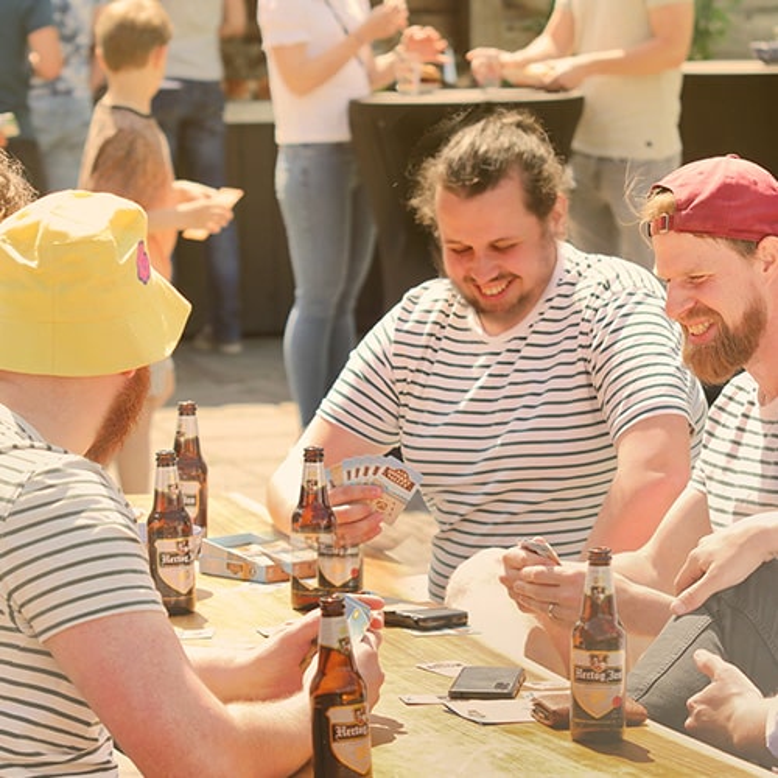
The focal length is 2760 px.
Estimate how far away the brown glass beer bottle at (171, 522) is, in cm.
505.7
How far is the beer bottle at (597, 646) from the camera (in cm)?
383.7
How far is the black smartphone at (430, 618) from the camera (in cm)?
478.5
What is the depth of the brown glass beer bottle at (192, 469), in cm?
596.9
